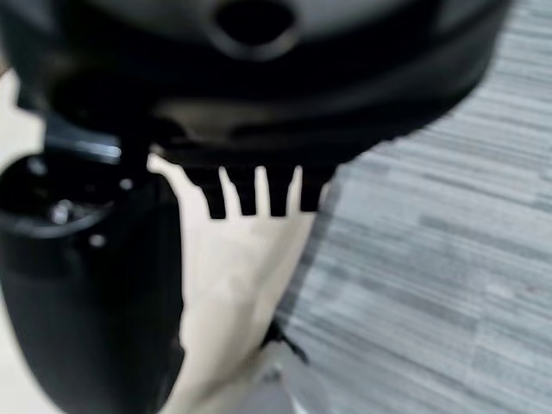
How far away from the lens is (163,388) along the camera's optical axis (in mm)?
112

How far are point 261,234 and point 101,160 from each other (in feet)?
0.813

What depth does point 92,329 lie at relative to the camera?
0.080 metres

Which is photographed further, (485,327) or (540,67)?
(540,67)

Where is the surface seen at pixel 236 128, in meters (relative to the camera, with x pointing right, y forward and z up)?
(-0.010, 0.064, 0.022)

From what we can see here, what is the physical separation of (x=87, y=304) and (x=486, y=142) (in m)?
0.948

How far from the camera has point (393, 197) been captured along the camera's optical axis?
2.334 ft

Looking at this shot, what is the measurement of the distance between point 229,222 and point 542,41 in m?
1.216

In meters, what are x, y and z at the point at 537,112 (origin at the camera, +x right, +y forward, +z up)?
(0.756, 0.740, 0.297)

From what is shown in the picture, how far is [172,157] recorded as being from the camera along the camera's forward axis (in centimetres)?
7.8

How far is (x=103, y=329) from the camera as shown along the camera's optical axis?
3.16 inches

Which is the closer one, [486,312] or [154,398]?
[154,398]

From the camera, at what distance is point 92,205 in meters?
0.070

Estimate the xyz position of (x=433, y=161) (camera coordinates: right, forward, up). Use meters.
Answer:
(0.444, 0.734, 0.151)

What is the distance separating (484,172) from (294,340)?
664 mm

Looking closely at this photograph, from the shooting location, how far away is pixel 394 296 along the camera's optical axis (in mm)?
619

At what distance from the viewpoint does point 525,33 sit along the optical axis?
2.796 feet

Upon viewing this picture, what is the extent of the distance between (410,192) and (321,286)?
1.162 feet

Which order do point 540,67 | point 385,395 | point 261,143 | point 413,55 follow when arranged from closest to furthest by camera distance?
point 413,55 < point 261,143 < point 385,395 < point 540,67

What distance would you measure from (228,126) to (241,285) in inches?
10.05

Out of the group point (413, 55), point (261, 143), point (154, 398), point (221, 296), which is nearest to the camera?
point (413, 55)

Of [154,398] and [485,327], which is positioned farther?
[485,327]

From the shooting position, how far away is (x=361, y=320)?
61.0 centimetres
